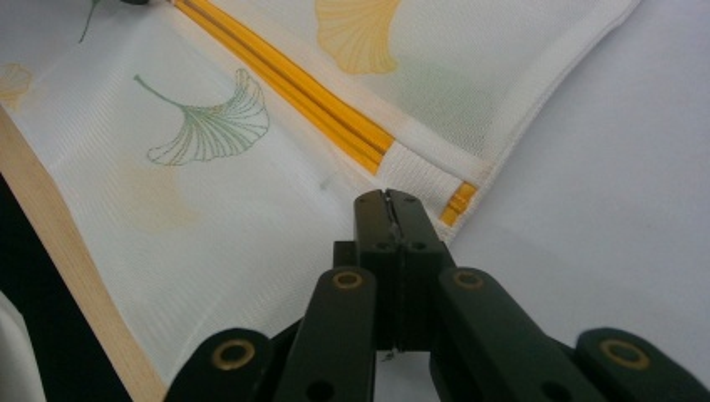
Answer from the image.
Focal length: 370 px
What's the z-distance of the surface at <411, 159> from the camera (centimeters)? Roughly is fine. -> 10 centimeters
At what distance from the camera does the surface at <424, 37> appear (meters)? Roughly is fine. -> 0.13 meters
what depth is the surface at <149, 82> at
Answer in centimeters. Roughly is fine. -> 16 centimeters
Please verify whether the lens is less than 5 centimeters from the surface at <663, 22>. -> no
